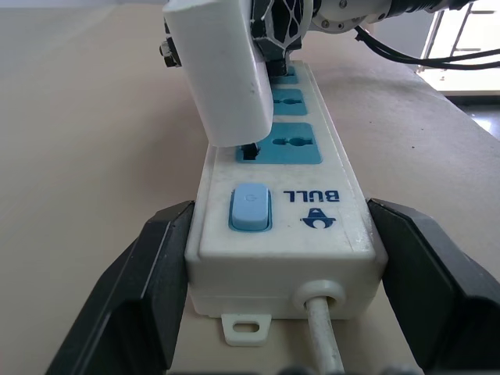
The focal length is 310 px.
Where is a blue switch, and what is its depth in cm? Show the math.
Position in the image: (250, 207)
Edge pixels: (230, 207), (270, 207)
Apparent size = 270 - 230 = 40 px
Actual size ≈ 1.2 cm
Depth = focal length × actual size / apparent size = 310 × 1.2 / 40 = 9.3 cm
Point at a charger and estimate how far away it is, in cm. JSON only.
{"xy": [223, 75], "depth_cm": 9.2}
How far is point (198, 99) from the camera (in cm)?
9.8
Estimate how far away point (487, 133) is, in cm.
19.7
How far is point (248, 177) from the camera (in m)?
0.109
